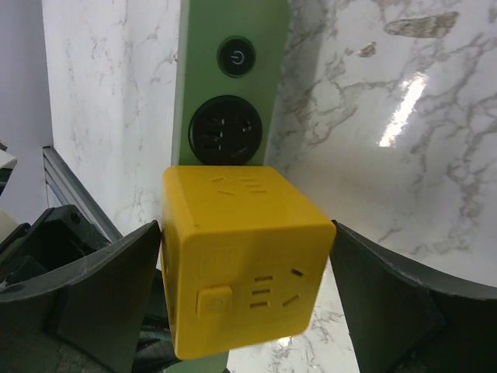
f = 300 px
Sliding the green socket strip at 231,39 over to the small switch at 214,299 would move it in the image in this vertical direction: down.
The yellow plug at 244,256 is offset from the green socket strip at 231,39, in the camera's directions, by 0.5 centimetres right, 8.6 centimetres down and 2.4 centimetres back.
